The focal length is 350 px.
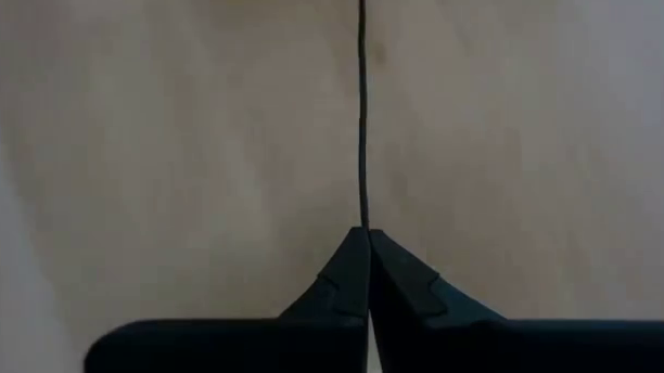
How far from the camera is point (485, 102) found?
4.85 inches

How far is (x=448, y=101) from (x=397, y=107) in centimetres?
1.8

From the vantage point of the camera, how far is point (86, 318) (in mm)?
125

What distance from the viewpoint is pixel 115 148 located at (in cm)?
12.9

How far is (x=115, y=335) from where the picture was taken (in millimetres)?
36

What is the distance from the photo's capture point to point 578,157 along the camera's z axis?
12.0 cm

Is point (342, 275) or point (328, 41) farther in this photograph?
point (328, 41)

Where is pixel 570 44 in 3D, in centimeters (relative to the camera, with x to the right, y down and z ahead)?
(8.4, -5.0, 12.3)

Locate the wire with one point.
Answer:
(362,108)

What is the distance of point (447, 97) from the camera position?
0.124 meters

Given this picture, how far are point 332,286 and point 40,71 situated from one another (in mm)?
143

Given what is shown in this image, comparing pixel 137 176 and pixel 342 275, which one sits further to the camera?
pixel 137 176

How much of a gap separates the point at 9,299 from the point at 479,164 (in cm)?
17.4

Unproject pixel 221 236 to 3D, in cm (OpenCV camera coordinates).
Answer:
(-3.9, 1.8, 12.5)

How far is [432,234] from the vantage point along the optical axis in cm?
12.1

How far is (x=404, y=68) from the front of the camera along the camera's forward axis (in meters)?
0.126

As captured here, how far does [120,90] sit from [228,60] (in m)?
0.042
